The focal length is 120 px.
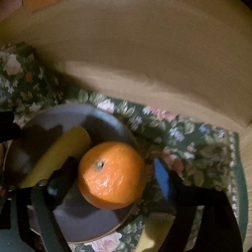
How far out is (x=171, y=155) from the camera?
0.557ft

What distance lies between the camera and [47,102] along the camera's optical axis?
0.208 m

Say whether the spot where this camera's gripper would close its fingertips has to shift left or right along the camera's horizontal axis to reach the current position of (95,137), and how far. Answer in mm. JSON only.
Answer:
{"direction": "left", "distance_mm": 29}

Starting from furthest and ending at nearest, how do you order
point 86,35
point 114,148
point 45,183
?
1. point 86,35
2. point 114,148
3. point 45,183

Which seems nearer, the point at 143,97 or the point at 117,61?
the point at 117,61

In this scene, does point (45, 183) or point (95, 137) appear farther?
point (95, 137)

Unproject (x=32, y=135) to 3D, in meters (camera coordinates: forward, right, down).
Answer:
(0.143, -0.142, 0.014)

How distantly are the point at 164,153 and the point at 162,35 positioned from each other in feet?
0.575

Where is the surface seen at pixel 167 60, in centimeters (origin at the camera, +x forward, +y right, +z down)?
(16.0, 6.7, -10.1)

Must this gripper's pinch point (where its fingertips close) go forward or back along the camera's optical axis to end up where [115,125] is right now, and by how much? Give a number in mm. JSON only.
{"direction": "forward", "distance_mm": 34}

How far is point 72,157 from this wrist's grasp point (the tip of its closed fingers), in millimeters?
49

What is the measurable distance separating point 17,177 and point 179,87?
29.2 cm

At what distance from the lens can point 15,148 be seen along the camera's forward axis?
12.0 cm

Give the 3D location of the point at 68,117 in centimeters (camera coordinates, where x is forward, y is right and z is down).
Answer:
(16.9, -8.8, -1.3)

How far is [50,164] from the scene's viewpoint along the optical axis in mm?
98

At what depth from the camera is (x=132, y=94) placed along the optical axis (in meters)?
0.221

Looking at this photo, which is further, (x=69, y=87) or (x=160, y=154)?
(x=69, y=87)

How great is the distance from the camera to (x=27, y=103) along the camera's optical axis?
0.610 ft

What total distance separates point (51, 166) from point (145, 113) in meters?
0.170

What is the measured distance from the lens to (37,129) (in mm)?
150

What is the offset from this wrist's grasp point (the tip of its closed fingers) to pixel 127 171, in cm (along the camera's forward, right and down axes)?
(-4.1, 1.3, -0.4)

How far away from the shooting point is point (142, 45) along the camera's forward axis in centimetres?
15.2

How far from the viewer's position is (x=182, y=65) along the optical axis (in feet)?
0.514

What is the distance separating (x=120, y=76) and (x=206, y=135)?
0.646 feet

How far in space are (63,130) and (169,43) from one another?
0.205 m

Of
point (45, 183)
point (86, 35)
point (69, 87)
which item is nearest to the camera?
point (45, 183)

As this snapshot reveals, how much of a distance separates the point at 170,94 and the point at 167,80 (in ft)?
0.093
